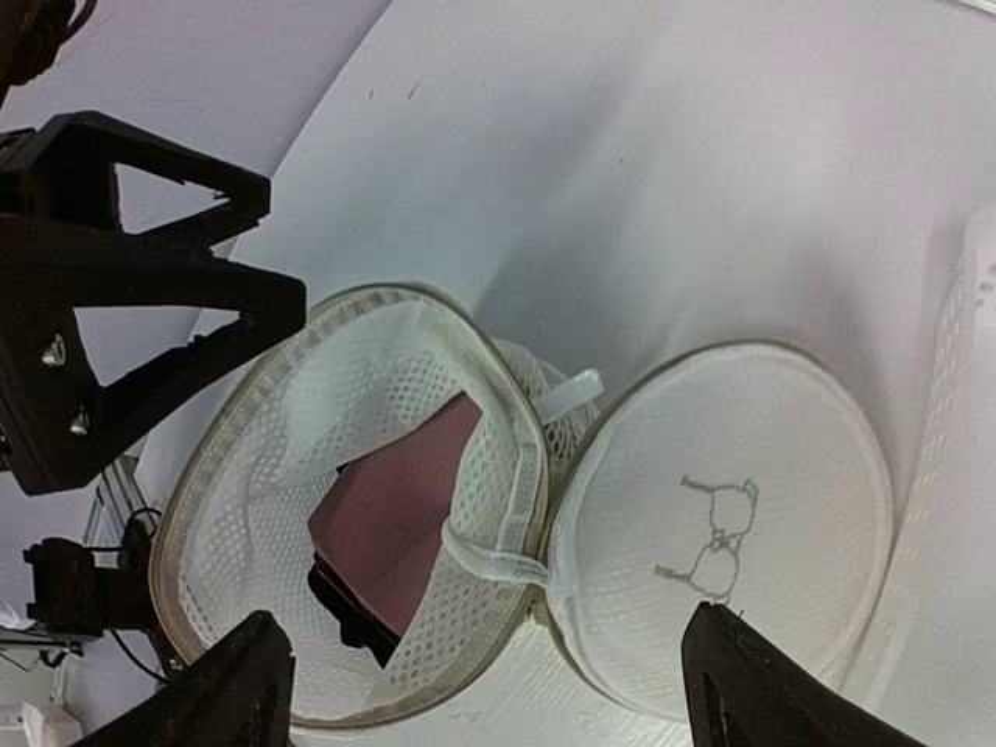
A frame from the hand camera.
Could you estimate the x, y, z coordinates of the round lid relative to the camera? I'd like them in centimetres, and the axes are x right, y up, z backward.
(10.0, -4.6, -20.1)
